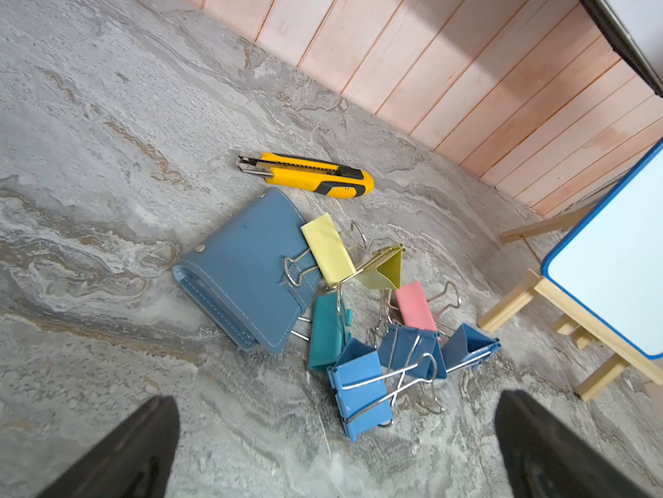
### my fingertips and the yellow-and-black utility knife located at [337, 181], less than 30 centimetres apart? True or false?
true

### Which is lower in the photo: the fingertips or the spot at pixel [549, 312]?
In the photo, the fingertips appear lower than the spot at pixel [549, 312].

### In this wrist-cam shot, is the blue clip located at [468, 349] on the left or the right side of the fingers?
Looks like right.

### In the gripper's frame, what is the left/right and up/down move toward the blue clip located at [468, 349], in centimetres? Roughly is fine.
Move the gripper 11 centimetres to the right and 14 centimetres down.

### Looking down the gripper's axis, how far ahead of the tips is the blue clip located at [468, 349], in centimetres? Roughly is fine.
Roughly 14 centimetres.

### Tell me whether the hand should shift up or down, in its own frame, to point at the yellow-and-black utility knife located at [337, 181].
It's down.

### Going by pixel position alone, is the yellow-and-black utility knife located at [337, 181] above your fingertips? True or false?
True.

